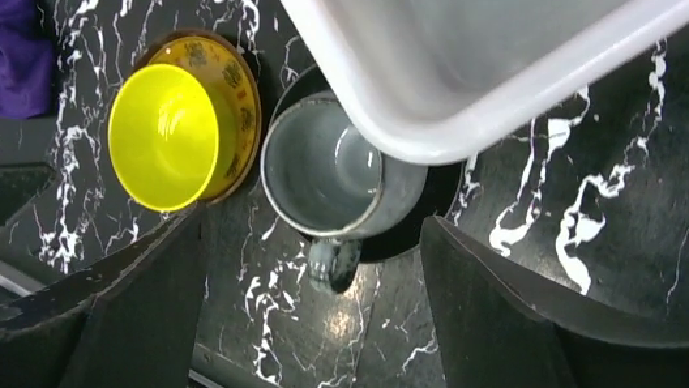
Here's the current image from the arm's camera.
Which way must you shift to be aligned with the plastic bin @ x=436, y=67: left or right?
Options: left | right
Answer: right
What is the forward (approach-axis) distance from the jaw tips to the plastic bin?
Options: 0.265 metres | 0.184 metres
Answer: 0.184 metres
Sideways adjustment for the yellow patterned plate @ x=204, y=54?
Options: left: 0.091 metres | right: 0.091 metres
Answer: left: 0.091 metres
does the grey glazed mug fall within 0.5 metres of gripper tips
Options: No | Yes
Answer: Yes
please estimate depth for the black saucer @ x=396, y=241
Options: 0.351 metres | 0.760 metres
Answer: 0.351 metres
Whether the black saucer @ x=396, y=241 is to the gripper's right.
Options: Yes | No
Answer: Yes
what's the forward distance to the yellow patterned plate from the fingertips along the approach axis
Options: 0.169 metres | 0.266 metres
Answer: 0.266 metres
